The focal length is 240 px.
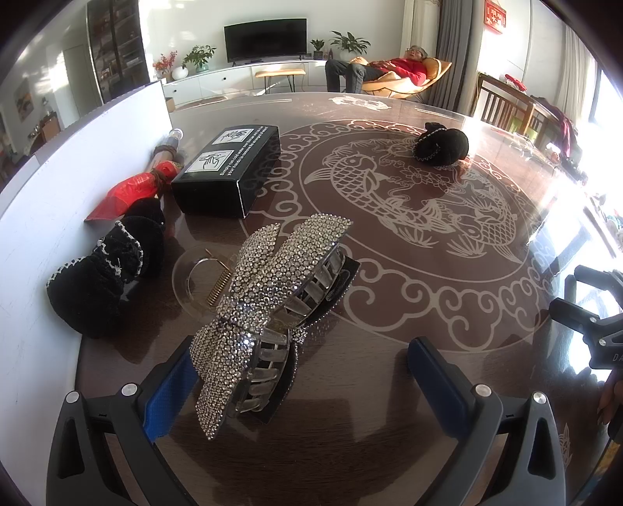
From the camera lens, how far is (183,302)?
0.129 meters

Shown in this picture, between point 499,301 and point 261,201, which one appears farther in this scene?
point 261,201

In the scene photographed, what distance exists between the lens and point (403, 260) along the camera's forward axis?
0.145 metres

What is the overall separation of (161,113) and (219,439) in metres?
0.348

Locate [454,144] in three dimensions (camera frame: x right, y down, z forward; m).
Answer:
(0.160, -0.135, 0.195)

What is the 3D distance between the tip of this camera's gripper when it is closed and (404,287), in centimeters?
6.4

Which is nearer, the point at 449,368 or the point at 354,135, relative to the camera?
the point at 449,368

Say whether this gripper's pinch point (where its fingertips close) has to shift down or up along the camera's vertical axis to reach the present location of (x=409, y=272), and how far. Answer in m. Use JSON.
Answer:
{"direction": "up", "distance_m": 0.034}

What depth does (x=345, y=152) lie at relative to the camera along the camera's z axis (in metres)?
0.228

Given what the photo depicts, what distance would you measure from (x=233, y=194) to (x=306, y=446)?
151 millimetres

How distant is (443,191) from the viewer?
19.4 cm

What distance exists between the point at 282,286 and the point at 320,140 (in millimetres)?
230

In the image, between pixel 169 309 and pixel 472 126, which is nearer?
pixel 169 309

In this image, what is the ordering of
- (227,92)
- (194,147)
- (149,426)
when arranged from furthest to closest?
(227,92) > (194,147) > (149,426)

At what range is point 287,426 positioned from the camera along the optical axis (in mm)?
92

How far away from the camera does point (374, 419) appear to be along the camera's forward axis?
0.305ft

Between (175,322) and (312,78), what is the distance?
2.732 m

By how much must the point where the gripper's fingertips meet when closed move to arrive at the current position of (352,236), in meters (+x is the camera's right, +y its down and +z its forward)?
(0.032, -0.057, 0.026)

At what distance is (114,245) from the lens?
0.100 metres

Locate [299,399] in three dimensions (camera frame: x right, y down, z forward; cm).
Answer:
(-0.3, 6.0, 10.0)

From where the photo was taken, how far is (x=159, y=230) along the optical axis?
0.400ft

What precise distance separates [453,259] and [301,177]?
0.140 meters

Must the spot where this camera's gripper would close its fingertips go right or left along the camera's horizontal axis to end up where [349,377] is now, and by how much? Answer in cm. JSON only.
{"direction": "right", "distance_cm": 2.2}

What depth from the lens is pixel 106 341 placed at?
11.1 centimetres

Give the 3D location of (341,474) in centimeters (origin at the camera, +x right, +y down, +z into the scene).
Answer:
(1.6, 9.1, 7.8)

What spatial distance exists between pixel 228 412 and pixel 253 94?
285.5 centimetres

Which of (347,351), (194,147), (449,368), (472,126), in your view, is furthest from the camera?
(472,126)
